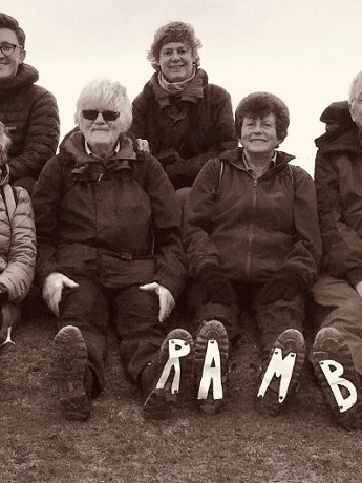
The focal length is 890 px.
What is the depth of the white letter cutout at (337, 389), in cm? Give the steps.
Edges: (326, 359), (348, 410)
Actual span: about 23.8 cm
Apparent span = sqrt((348 - 326)^2 + (410 - 359)^2) = 56 px
Depth = focal length * actual span / apparent span = 890 * 23.8 / 56 = 378.2 cm
